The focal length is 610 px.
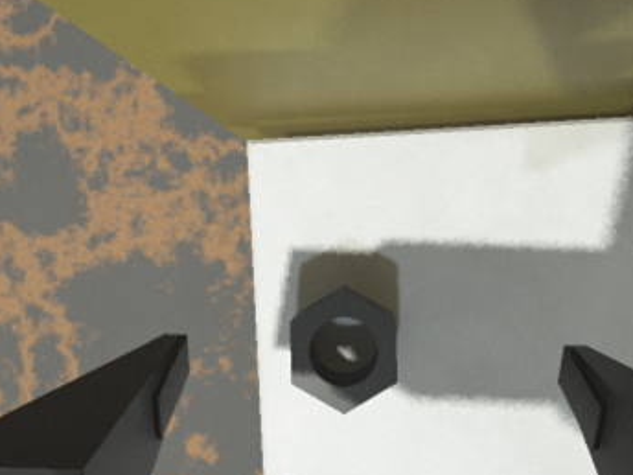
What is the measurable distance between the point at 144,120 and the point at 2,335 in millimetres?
361

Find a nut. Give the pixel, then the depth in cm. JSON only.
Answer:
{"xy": [333, 382], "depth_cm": 22.8}

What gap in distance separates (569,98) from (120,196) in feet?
2.45

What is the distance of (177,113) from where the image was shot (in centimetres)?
86.2

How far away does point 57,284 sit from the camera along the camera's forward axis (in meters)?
0.88

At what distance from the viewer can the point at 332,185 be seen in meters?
0.24

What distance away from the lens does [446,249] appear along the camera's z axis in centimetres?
23.9

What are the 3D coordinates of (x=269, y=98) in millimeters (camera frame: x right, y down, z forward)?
(-16, -46, 200)

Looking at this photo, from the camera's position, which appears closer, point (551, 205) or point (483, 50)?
point (483, 50)

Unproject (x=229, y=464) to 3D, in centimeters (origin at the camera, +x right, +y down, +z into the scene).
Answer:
(-11.9, 31.1, 86.9)

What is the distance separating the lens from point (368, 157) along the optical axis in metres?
0.24

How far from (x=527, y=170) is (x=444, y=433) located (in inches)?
4.26

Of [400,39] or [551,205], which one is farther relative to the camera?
[551,205]

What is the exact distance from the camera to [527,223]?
0.24 m

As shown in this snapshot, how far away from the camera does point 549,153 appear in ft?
0.77

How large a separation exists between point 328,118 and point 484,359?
0.11 metres

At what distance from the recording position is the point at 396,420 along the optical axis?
24.2cm
